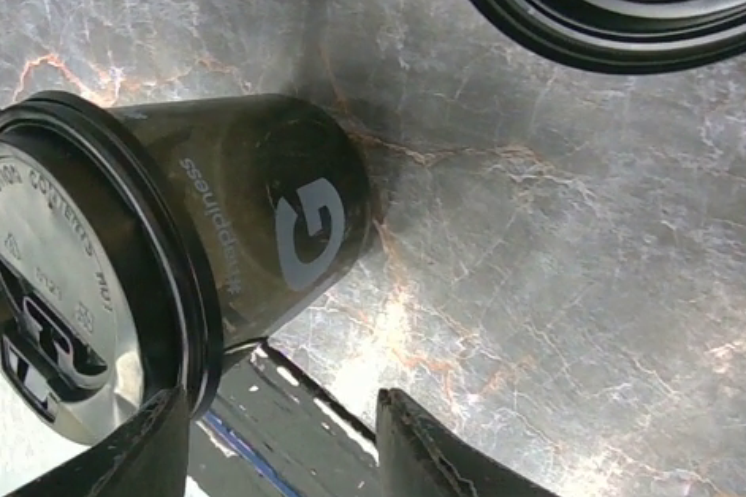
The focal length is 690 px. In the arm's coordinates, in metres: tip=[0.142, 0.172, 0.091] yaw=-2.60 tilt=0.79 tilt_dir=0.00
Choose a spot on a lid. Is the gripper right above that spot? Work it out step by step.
Lid: pixel (87, 290)
Spot straight below the gripper: (469, 274)
Gap right in the picture ≈ -0.041 m
Gap up in the picture ≈ 0.020 m (measured in the arm's xy plane; from this camera angle, the point appears below the landing spot)
Picture right, in the arm's axes = (cos(yaw), sin(yaw)) = (cos(-2.60), sin(-2.60)) = (-0.857, -0.516)
Picture up, in the arm's axes = (-sin(yaw), cos(yaw)) = (0.516, -0.857)
Move = gap right × picture right + gap up × picture up = -0.041 × (-0.857, -0.516) + 0.020 × (0.516, -0.857) = (0.045, 0.004) m
Goal = tip + move = (0.142, 0.172) + (0.045, 0.004) = (0.187, 0.176) m
Length of the move = √(0.045² + 0.004²) = 0.045 m
Lined up (within 0.02 m)? 0.045 ≥ 0.02, so no
